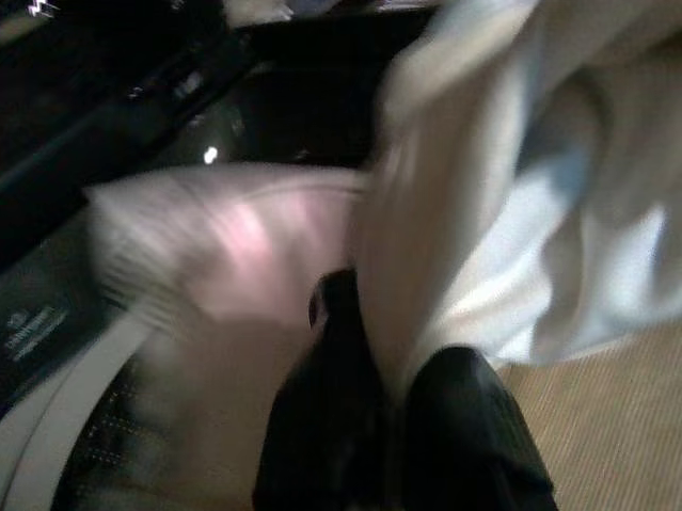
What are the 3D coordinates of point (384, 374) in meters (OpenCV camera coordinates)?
(0.006, 0.018, 0.064)

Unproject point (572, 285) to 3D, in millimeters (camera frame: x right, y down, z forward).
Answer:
(42, 5, 78)

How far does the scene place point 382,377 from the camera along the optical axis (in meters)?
0.06

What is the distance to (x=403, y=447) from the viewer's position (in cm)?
6.3

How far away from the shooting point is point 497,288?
0.07 meters

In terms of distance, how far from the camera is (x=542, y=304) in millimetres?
79

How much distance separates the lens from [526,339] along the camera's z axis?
8.3 centimetres

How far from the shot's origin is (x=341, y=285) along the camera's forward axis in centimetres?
7.3

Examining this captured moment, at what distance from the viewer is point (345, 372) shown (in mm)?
62

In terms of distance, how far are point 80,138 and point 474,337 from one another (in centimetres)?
29.0

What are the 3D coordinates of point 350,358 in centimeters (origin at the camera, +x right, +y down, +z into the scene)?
(0.1, 1.5, 6.3)

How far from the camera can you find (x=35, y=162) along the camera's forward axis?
26.2 centimetres

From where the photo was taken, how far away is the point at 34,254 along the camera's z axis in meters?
0.28
